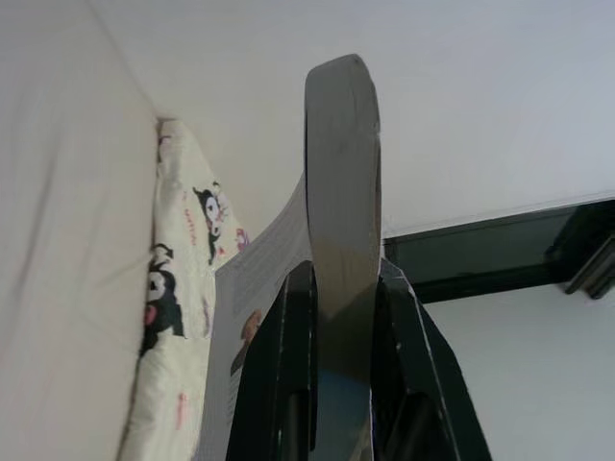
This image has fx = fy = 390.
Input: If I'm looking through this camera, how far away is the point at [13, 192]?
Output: approx. 47.2 cm
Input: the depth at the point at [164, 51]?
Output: approx. 83.9 cm
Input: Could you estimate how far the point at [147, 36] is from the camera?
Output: approx. 81.4 cm
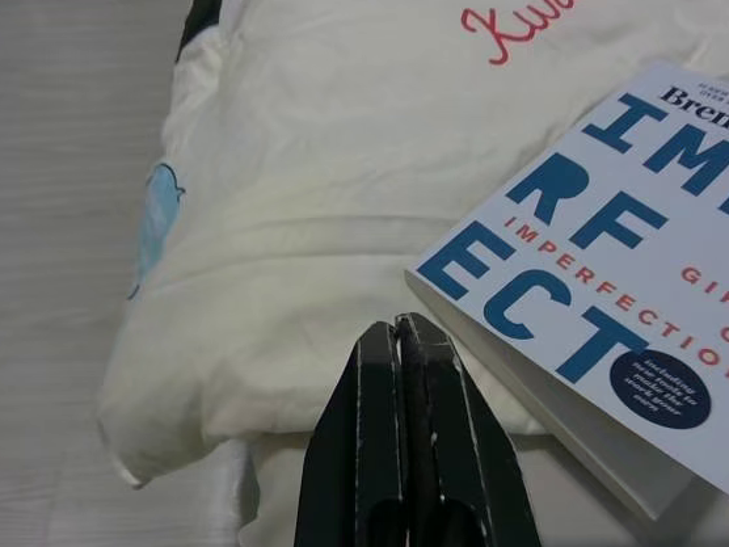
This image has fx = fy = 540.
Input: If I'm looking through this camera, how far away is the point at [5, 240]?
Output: approx. 78.9 cm
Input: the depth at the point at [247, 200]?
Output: approx. 26.5 cm
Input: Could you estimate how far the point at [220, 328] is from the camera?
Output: approx. 24.2 cm
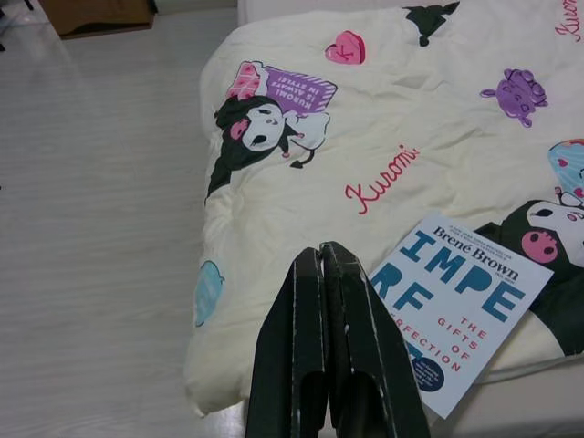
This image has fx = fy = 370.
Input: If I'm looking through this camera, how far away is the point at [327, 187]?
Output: approx. 48.9 cm
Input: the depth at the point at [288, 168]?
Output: approx. 51.3 cm
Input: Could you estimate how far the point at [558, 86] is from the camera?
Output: approx. 58.9 cm
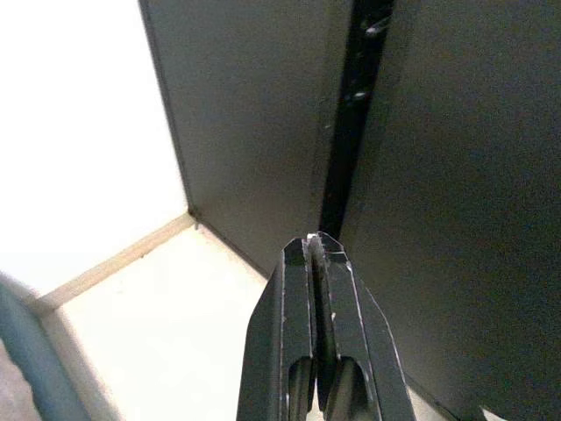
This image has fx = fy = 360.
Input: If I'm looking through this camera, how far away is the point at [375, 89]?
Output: approx. 45.1 cm
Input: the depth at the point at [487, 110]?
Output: approx. 36.8 cm
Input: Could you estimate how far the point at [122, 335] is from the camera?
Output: approx. 88.8 cm
